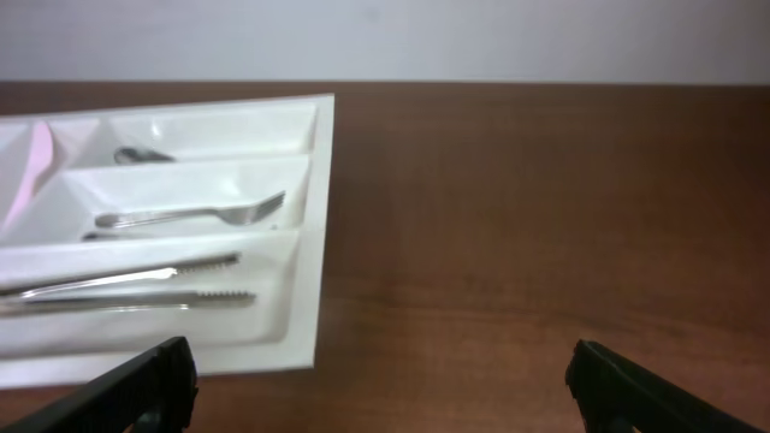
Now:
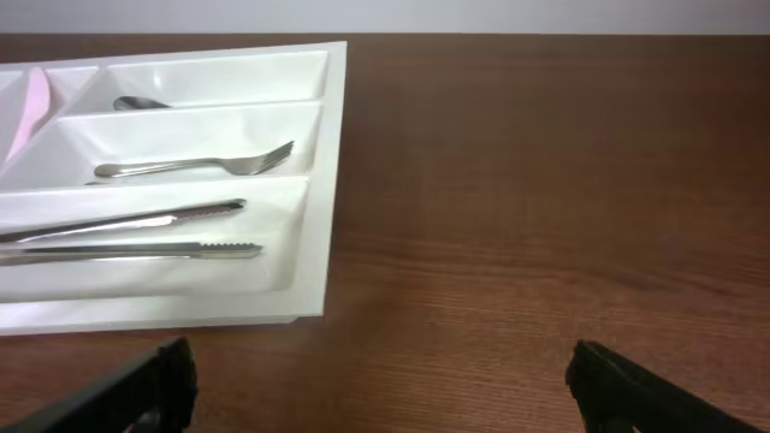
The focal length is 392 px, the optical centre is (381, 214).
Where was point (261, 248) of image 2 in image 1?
[255, 296]
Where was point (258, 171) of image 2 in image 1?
[251, 221]
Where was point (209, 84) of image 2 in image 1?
[205, 136]
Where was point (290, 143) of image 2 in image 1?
[282, 193]
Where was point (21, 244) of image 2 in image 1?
[23, 297]
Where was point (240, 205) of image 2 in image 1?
[236, 258]
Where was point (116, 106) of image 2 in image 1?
[116, 158]
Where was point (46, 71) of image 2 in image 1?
[49, 124]
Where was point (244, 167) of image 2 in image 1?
[239, 217]
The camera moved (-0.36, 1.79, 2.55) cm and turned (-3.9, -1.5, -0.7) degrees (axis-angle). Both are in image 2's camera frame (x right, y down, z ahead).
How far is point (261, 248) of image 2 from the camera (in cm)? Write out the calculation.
Same point in image 1: (255, 296)
Lens distortion: small
Without the rotation = (255, 296) rotated by (3.9, 1.5, 0.7) degrees = (267, 267)
Shift in y = 267 − 248 = 19 px
Pixels from centre = 267 − 214 = 53 px
Depth = (focal length × move down − pixels from centre × move ahead) ÷ shift = (392 × 1.79 − 53 × 2.55) ÷ 19 = (701.68 − 135.15) ÷ 19 = 566.53 ÷ 19 = 29.8 cm
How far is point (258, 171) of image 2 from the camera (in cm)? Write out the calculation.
Same point in image 1: (251, 221)
Lens distortion: small
Without the rotation = (251, 221) rotated by (3.9, 1.5, 0.7) degrees = (262, 193)
Shift in y = 193 − 171 = 22 px
Pixels from centre = 193 − 214 = -21 px
Depth = (focal length × move down − pixels from centre × move ahead) ÷ shift = (392 × 1.79 − (-21) × 2.55) ÷ 22 = (701.68 − (-53.55)) ÷ 22 = 755.23 ÷ 22 = 34.3 cm
